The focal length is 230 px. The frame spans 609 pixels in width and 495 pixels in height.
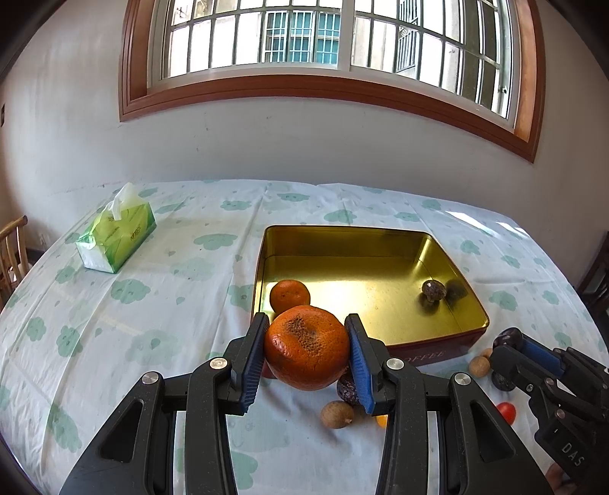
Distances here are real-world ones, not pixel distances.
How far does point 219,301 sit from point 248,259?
8.0cm

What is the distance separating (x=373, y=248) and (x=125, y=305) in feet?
1.127

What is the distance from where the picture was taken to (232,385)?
7.1cm

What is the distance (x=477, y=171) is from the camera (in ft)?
1.947

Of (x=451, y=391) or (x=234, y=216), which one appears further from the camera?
(x=234, y=216)

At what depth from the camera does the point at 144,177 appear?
0.667 m

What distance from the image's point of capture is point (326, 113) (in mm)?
552

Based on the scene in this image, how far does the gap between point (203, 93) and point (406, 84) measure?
621 mm

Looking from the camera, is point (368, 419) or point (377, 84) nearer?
point (368, 419)

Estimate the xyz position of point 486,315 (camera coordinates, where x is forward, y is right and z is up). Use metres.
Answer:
(0.185, 0.188, -0.060)

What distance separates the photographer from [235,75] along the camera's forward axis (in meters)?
0.544

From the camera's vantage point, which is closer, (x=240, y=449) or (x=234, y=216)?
(x=240, y=449)

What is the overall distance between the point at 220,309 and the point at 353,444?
0.619ft

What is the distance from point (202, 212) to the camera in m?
0.414

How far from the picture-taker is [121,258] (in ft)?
0.891

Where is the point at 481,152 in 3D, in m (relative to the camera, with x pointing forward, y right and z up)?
(0.552, 0.580, 0.349)

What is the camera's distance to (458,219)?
1.570 feet

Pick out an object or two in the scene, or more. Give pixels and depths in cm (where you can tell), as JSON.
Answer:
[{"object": "small orange", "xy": [290, 296], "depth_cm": 22.1}, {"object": "wrinkled dark fruit", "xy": [434, 291], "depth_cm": 25.2}, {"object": "longan", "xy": [337, 414], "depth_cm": 14.5}, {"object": "red tomato", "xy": [507, 413]}, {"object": "large orange", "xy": [306, 347], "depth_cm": 9.3}, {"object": "tissue pack", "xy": [116, 238], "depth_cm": 26.3}]
